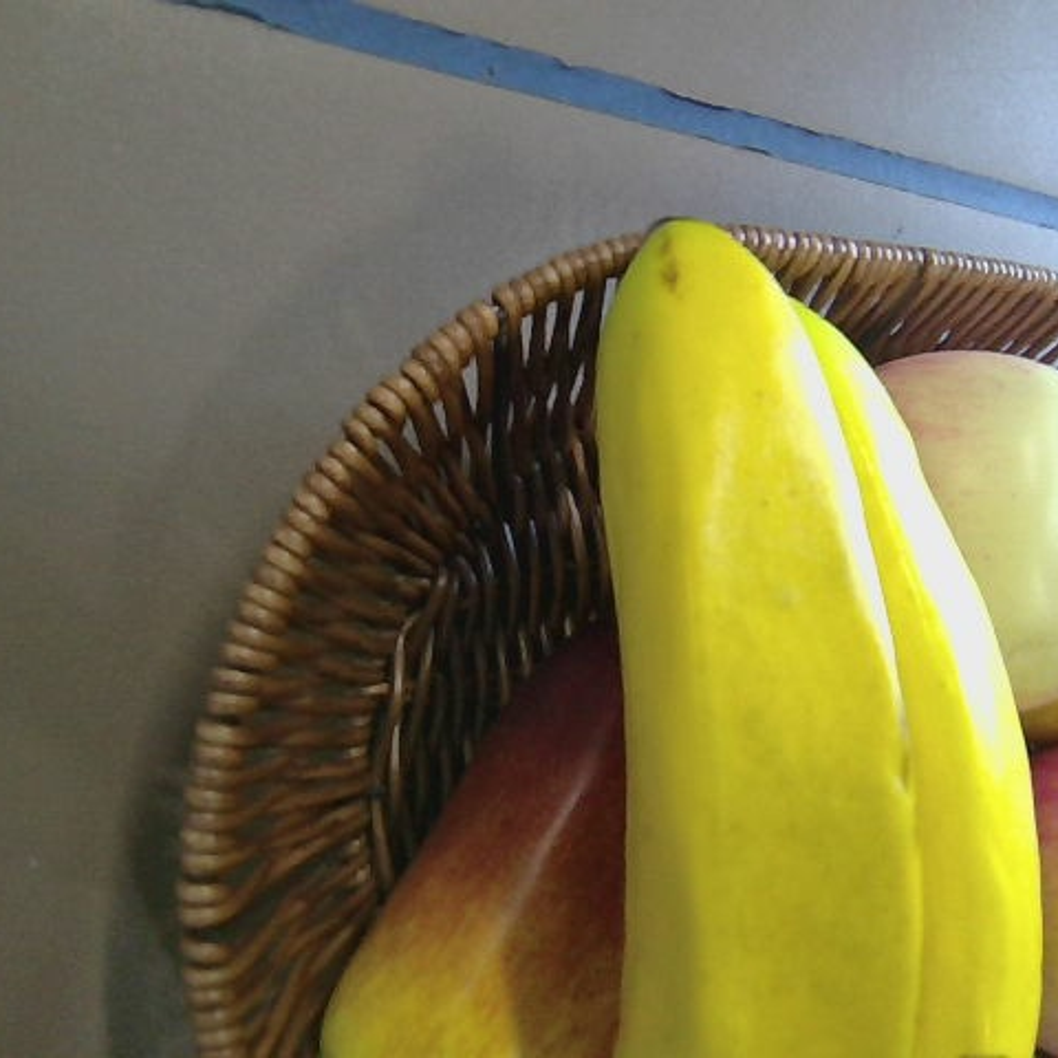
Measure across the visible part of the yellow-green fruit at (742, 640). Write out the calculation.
Real span ≈ 3.9 cm
Opposite edges: (623, 644), (890, 636)
Apparent span = √((890 − 623)² + (644 − 636)²) = 267 px
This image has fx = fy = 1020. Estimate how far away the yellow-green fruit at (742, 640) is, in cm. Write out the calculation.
Depth = focal length × real span / apparent span = 1020 × 3.9 / 267 = 14.9 cm
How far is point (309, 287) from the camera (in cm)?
20.7
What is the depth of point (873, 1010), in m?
0.138
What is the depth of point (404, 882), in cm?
19.0
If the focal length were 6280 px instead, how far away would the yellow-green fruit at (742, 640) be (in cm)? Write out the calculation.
Depth = focal length × real span / apparent span = 6280 × 3.9 / 267 = 91.7 cm
